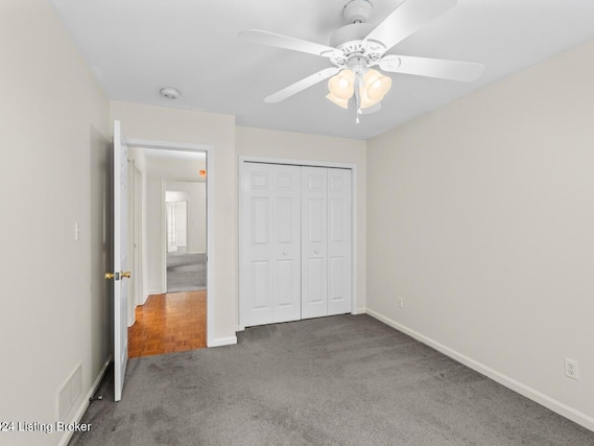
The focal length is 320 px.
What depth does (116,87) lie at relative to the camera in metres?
2.68

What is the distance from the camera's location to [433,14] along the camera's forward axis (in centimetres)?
108

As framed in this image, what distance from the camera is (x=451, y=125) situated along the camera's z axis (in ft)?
9.53

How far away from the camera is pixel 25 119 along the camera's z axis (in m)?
1.46

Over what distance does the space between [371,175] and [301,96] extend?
176 cm

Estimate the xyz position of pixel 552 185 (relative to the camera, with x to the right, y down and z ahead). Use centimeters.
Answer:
(174, -26, 209)

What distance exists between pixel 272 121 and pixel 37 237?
2.53m

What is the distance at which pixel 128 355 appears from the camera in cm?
308

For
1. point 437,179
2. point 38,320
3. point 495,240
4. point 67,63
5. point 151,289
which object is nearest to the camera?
point 38,320

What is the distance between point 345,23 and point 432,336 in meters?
2.88

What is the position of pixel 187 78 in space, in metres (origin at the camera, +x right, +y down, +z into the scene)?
(-0.85, -1.12, 2.51)

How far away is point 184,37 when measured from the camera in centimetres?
195

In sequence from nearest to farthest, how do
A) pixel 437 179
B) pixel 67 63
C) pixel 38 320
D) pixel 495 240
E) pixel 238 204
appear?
pixel 38 320 → pixel 67 63 → pixel 495 240 → pixel 437 179 → pixel 238 204

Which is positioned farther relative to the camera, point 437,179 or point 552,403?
point 437,179

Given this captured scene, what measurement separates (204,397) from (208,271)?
1.25m

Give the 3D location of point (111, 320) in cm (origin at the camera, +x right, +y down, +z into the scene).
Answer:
(-167, 88, 295)

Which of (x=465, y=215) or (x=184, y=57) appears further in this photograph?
(x=465, y=215)

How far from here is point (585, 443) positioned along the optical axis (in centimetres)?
176

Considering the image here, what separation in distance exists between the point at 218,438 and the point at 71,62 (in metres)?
2.44

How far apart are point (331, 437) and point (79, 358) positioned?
1.68 m

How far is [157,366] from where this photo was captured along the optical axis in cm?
284

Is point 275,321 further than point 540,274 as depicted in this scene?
Yes

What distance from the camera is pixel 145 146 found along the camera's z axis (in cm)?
314
